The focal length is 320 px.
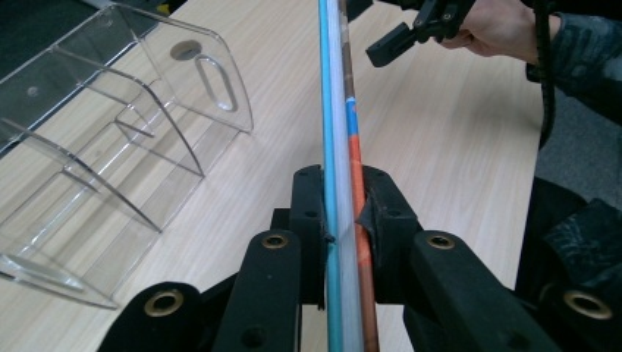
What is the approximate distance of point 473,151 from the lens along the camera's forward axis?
0.393 m

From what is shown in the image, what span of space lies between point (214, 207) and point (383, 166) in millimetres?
203

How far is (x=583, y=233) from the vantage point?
36.8 cm

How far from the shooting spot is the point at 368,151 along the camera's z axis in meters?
0.395

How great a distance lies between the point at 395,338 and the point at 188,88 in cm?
36.4

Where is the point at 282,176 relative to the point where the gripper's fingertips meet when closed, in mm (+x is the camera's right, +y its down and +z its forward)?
(-44, -7, 268)

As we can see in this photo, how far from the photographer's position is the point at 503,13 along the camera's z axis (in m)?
0.286

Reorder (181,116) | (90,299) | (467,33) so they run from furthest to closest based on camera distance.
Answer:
(181,116)
(467,33)
(90,299)

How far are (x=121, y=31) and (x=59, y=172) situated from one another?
7.55 inches

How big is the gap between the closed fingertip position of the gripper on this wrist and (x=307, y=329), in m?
0.228

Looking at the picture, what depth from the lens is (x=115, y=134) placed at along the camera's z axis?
420mm

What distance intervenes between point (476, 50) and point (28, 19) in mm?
2177

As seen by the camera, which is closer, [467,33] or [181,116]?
[467,33]

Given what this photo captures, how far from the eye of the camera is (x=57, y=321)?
0.305m

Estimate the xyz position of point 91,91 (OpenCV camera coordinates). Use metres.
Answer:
(-0.321, -0.124, 0.463)

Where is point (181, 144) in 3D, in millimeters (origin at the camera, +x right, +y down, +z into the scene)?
(-167, -41, 410)

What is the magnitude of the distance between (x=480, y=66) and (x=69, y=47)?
0.512 metres

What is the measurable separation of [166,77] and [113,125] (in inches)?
4.12

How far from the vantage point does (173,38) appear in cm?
32.6

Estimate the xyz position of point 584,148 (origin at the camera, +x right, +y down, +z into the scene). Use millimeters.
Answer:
(1005, -101, 1159)

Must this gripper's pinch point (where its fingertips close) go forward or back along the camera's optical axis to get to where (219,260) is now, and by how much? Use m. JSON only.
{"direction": "forward", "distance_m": 0.218}

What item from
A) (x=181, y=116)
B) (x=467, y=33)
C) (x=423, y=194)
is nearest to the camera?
(x=467, y=33)

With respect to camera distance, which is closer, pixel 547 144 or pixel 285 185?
pixel 285 185

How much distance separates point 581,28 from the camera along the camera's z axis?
29.1 cm

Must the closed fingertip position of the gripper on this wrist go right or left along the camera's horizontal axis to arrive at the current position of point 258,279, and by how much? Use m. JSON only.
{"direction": "left", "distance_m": 0.019}

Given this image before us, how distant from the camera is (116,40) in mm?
343
